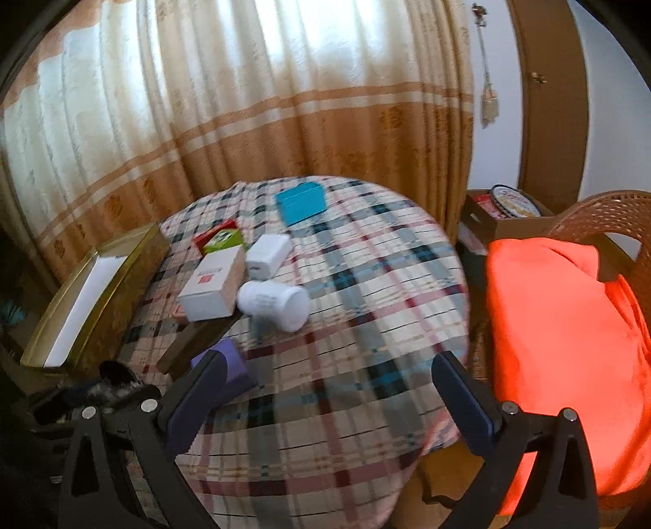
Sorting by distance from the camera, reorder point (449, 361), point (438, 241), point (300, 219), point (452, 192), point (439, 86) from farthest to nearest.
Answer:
point (452, 192) > point (439, 86) > point (300, 219) > point (438, 241) > point (449, 361)

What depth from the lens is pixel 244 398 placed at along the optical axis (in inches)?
5.93

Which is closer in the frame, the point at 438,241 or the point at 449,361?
the point at 449,361

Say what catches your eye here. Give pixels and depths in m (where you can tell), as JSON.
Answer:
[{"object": "purple block", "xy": [227, 366]}, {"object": "orange cloth", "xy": [561, 349]}, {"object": "white bottle", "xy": [277, 304], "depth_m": 0.173}]

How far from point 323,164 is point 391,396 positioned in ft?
2.157

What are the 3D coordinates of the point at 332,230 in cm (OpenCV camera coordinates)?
(0.6, -6.1, 29.7)

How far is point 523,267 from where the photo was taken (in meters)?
0.329

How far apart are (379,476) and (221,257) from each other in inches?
8.19

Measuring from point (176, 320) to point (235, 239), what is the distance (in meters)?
0.120

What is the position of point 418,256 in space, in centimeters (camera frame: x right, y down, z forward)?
(8.5, -2.3, 22.4)

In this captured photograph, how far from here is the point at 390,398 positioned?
0.431ft

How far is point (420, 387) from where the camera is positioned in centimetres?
13.3

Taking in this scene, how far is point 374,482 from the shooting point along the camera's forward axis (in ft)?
0.318

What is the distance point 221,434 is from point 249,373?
48 mm

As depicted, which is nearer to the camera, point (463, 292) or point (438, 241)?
point (463, 292)

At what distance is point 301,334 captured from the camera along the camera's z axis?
7.40 inches

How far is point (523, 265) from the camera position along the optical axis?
33.1 cm

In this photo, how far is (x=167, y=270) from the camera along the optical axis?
308 mm
